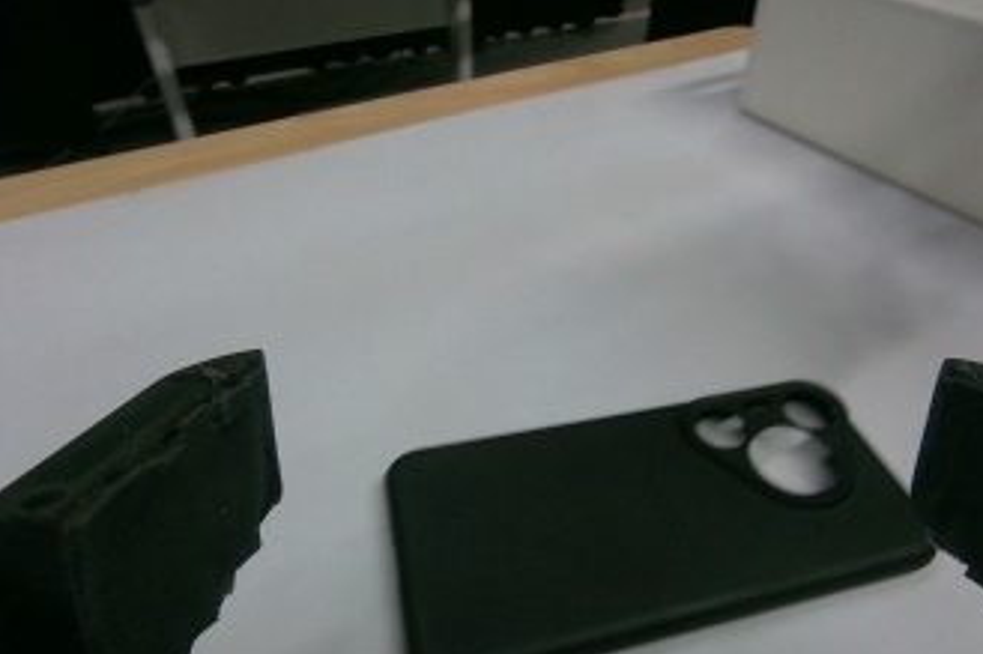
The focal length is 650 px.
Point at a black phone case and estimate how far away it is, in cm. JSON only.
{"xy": [599, 536], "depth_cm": 19.4}
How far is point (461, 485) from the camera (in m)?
0.205
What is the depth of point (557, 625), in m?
0.174
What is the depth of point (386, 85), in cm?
203.0
